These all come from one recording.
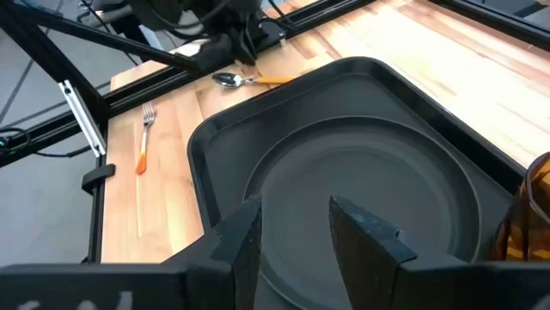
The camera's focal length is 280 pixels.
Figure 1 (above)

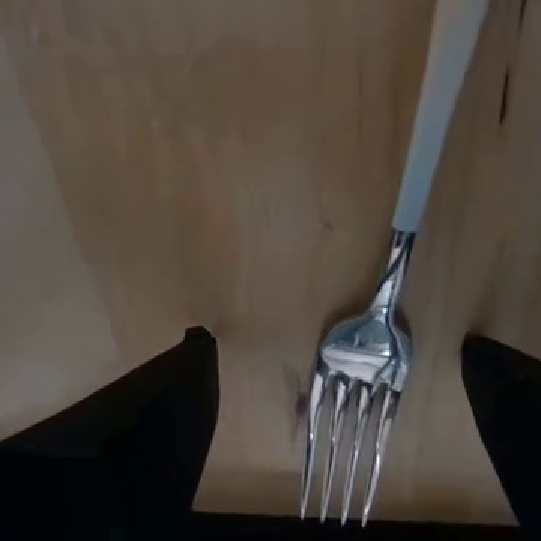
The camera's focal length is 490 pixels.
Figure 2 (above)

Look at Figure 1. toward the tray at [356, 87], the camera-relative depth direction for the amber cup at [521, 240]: farther
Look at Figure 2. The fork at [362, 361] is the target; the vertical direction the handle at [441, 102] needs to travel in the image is down.
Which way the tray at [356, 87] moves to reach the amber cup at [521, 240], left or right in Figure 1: right.
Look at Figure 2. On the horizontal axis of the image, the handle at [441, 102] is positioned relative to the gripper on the right.
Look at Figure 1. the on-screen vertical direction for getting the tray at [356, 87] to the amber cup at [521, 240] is down
